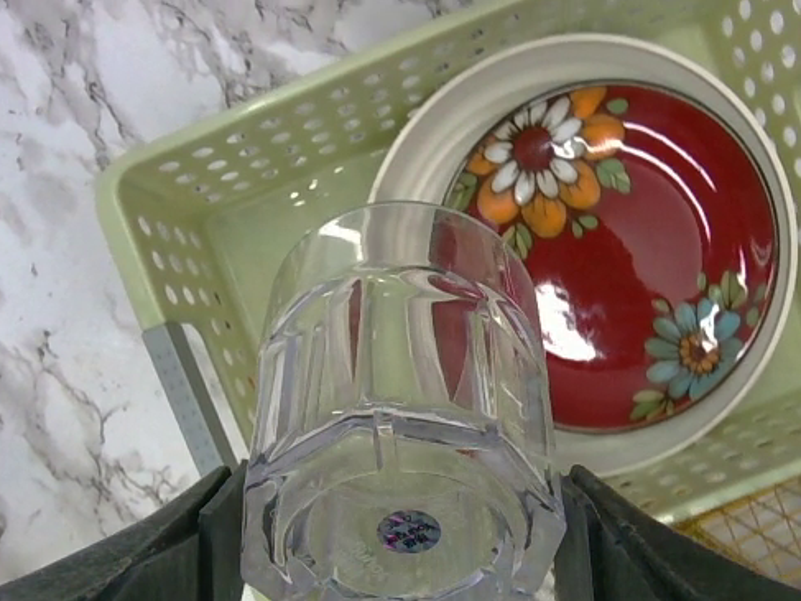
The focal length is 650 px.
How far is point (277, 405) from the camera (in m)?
0.126
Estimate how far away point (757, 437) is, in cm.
28.8
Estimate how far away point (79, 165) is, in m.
0.329
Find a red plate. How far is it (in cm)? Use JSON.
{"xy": [632, 204], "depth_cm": 30.3}
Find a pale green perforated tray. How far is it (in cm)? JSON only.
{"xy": [204, 208], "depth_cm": 31.1}
